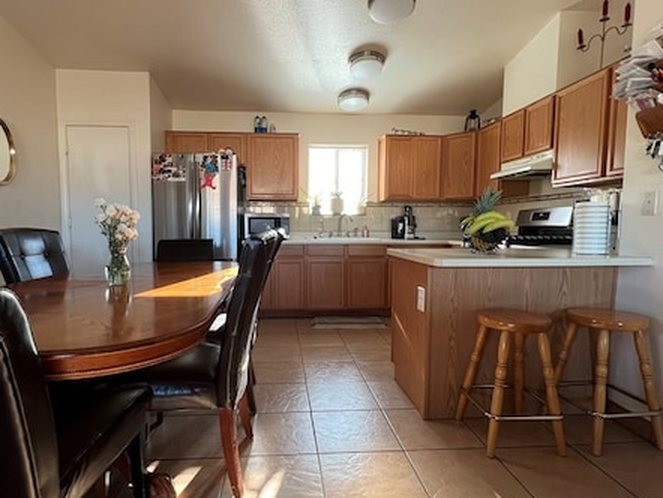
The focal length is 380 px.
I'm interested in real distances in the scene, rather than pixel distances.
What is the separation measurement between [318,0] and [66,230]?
2.97 m

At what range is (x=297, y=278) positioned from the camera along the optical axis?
3.99 m

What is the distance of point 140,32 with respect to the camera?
276cm

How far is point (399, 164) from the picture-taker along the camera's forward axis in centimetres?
430

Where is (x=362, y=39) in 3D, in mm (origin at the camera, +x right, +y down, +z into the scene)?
(219, -1618, 2982)

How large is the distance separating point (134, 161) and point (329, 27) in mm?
2122

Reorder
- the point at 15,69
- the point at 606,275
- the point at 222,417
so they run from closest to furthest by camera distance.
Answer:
the point at 222,417
the point at 606,275
the point at 15,69

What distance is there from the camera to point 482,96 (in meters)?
4.23

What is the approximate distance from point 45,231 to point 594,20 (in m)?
3.92

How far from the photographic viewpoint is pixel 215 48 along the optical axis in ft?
9.93

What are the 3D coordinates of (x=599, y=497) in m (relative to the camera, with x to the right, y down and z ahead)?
(0.98, 0.92, 1.47)

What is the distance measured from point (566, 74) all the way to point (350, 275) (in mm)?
2448

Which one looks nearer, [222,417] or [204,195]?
[222,417]

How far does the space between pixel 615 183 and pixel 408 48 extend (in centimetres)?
179

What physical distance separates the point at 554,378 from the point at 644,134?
1.25 m

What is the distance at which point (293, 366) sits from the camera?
268cm

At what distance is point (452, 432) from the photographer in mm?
1888

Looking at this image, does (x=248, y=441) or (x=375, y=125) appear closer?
(x=248, y=441)

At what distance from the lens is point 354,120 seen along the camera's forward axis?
4622mm

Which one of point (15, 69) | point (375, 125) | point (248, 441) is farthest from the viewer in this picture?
point (375, 125)

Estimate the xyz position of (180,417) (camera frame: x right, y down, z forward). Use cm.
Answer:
(-82, 91, 197)

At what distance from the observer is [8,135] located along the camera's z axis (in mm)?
2584

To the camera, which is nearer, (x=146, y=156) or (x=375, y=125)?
(x=146, y=156)
